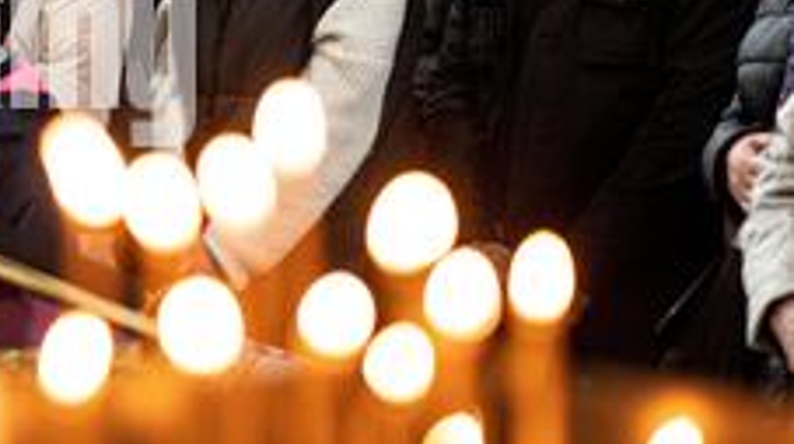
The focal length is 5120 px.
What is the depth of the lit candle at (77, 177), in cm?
533.9
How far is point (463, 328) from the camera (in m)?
5.118
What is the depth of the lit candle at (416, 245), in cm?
526.1
